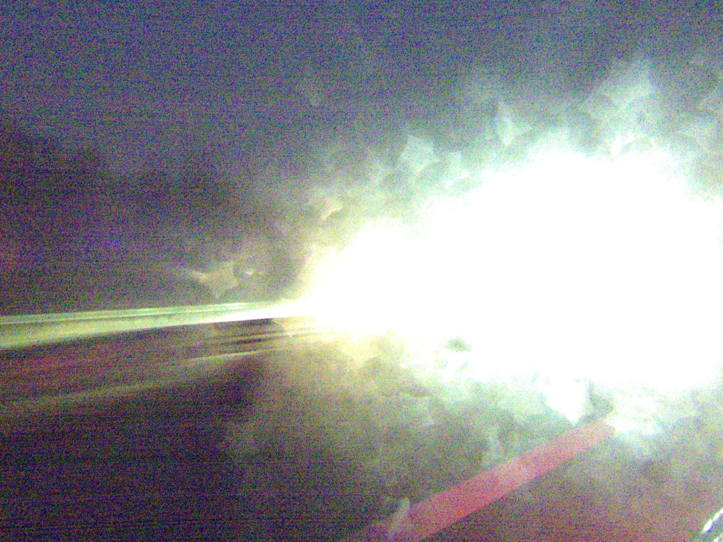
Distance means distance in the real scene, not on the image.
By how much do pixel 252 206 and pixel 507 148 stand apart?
36.1 metres

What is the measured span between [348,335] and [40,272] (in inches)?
894

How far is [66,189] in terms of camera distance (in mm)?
29374

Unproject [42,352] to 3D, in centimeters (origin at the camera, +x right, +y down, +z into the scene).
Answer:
(-470, 116, 715)

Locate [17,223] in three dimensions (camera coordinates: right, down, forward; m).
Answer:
(-16.33, -2.14, 22.84)

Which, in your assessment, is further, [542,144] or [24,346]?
[24,346]

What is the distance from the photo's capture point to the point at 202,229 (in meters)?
34.8

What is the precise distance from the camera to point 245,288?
3779cm

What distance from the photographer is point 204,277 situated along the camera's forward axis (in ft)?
105

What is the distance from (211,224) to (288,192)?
44.3 ft

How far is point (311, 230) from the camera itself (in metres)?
46.9

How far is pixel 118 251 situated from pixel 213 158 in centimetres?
966

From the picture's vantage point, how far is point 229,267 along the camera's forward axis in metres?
39.4

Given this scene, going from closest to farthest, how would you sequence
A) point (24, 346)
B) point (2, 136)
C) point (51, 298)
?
point (24, 346) < point (2, 136) < point (51, 298)

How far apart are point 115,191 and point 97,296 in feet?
19.6

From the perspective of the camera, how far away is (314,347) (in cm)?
996

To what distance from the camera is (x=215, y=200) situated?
1400 inches

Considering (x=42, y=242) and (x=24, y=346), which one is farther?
(x=42, y=242)

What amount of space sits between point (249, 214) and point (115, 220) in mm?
10439

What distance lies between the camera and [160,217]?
1179 inches

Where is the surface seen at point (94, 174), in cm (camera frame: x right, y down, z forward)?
(-1761, -614, 3219)

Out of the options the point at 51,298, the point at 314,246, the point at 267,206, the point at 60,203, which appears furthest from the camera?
the point at 314,246

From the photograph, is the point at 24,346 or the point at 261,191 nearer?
the point at 24,346
